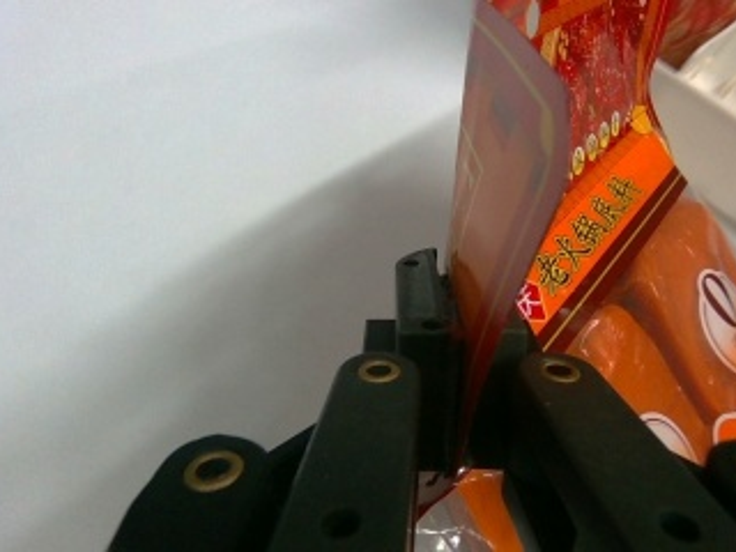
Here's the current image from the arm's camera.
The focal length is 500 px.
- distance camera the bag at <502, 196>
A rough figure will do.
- 0.07 m
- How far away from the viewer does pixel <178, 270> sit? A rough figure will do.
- 0.19 m
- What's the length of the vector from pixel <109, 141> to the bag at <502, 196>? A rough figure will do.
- 0.19 m
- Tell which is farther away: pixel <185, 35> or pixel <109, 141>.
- pixel <185, 35>
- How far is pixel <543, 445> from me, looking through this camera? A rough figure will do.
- 0.06 m
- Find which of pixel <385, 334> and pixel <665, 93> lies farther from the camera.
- pixel <665, 93>
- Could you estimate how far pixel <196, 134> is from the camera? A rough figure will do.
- 0.22 m
